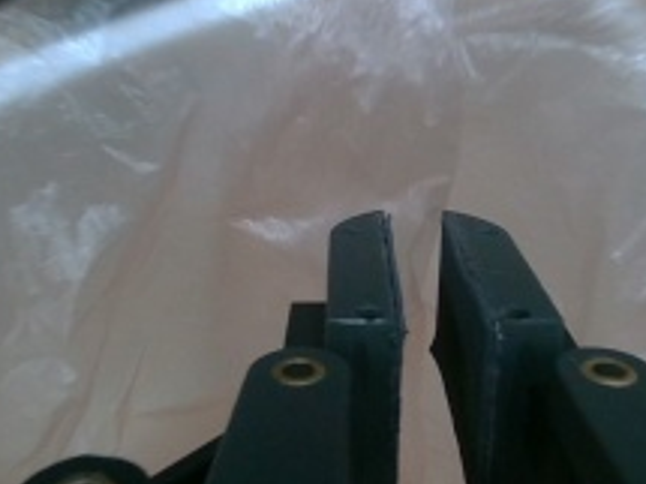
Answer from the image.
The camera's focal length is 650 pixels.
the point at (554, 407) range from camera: 0.07 meters
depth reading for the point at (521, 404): 0.08 meters
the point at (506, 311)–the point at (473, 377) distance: 0.01 meters
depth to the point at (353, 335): 0.08 meters
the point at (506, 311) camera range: 0.08 meters
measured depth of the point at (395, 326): 0.08 meters
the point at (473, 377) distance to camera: 0.08 meters
